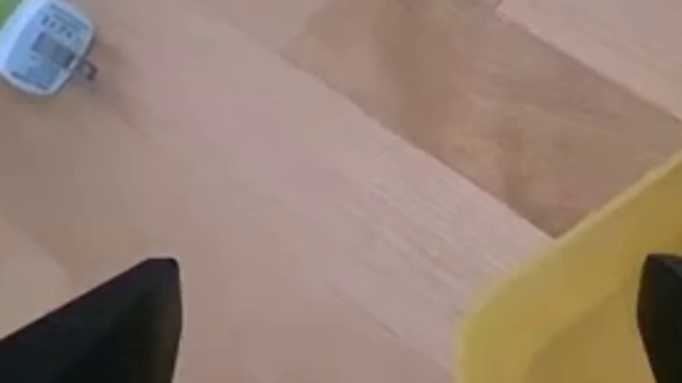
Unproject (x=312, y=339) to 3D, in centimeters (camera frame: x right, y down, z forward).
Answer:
(-0.8, 4.0, 22.3)

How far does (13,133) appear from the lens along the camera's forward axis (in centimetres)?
26.4

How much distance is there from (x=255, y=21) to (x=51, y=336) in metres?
0.19

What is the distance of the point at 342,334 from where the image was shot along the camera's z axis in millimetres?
221

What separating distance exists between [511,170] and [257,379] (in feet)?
0.30

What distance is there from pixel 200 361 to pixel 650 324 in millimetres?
149

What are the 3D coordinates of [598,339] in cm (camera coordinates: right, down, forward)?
(6.5, 3.8, 20.7)

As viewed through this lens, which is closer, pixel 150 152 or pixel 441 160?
pixel 441 160

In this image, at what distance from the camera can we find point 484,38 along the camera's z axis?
0.24m

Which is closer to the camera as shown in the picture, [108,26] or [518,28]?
[518,28]

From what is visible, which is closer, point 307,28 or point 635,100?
point 635,100

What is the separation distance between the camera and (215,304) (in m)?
0.23

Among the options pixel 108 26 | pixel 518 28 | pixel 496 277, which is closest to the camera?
pixel 496 277

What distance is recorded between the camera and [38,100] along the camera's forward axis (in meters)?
0.27

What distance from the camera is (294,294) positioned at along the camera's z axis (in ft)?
0.75

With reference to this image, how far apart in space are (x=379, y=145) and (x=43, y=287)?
0.11 metres

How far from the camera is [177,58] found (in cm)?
25.9

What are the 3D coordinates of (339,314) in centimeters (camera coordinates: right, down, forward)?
(0.0, 3.3, 22.3)

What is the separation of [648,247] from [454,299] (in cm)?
5.2

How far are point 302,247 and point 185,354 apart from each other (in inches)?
1.74

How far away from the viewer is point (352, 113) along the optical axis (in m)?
0.24

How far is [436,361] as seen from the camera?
21.4 cm

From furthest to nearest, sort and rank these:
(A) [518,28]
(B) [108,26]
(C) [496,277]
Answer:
(B) [108,26], (A) [518,28], (C) [496,277]
